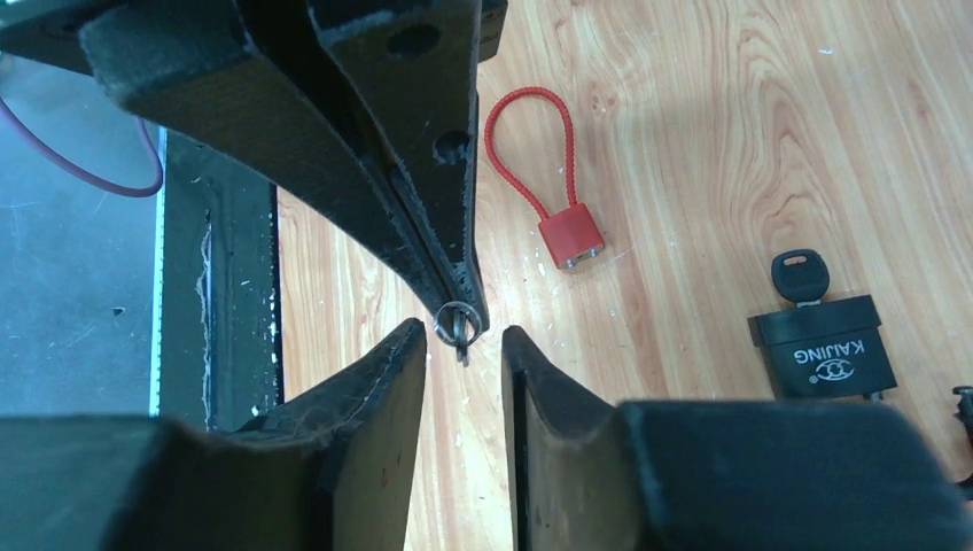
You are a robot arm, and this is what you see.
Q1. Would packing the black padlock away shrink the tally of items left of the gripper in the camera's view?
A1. no

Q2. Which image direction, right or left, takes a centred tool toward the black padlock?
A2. right

